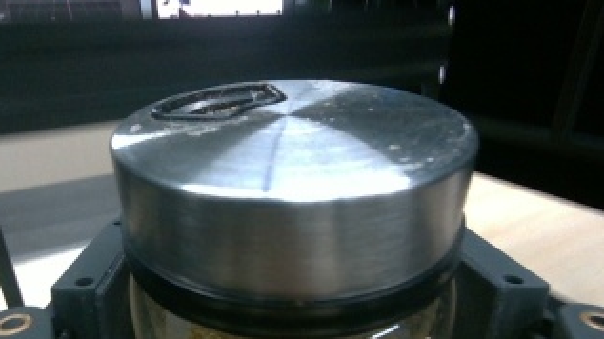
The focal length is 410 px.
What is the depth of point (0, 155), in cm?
134.7
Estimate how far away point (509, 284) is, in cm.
7.1
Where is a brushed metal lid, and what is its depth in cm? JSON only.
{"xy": [294, 179], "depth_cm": 5.6}
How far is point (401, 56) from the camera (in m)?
0.307
